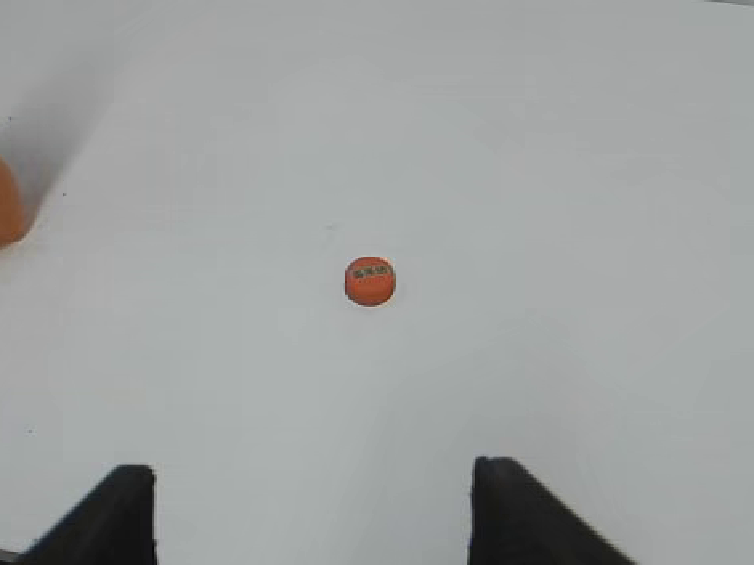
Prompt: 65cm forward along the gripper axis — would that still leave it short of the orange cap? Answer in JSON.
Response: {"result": false}

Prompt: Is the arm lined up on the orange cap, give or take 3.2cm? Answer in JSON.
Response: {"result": false}

